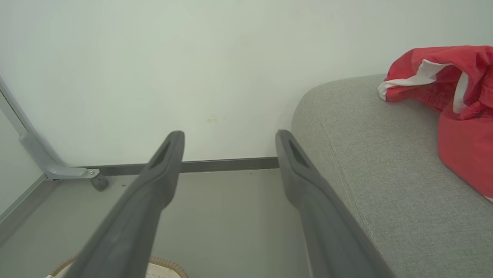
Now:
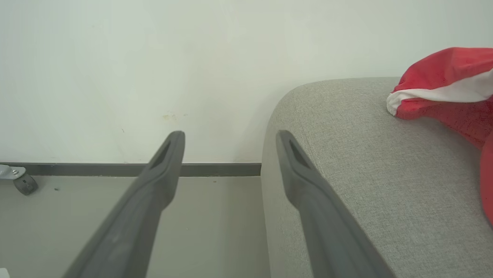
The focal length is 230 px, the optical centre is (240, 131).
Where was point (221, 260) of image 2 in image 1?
[261, 232]
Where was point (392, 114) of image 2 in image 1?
[383, 99]
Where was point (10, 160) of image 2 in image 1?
[86, 164]
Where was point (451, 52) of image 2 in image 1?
[413, 51]
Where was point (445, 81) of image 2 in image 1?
[413, 72]
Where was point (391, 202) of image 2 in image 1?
[376, 153]
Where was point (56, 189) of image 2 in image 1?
[123, 185]
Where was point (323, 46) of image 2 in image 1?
[332, 53]
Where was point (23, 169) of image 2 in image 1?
[97, 170]
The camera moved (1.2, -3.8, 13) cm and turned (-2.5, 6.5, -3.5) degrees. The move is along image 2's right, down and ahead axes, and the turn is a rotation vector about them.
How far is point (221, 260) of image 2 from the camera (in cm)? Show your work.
In image 1: (261, 232)
Lens distortion: small
Without the rotation = (261, 232) rotated by (2.5, -6.5, 3.5) degrees = (229, 220)
Parallax in y = 220 − 260 = -40 px
Pixels from centre = 220 − 131 = 89 px
Depth = (focal length × move down − pixels from centre × move ahead) / parallax = (230 × (-3.8) − 89 × 13) / (-40) = (-874 − 1157) / (-40) = -2031 / (-40) = 50.8 cm
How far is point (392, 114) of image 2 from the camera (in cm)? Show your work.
In image 1: (383, 99)
Lens distortion: small
Without the rotation = (383, 99) rotated by (2.5, -6.5, 3.5) degrees = (352, 99)
Parallax in x = 352 − 392 = -40 px
Pixels from centre = 352 − 240 = 112 px
Depth = (focal length × move right − pixels from centre × move ahead) / parallax = (230 × 1.2 − 112 × 13) / (-40) = (276 − 1456) / (-40) = -1180 / (-40) = 29.5 cm
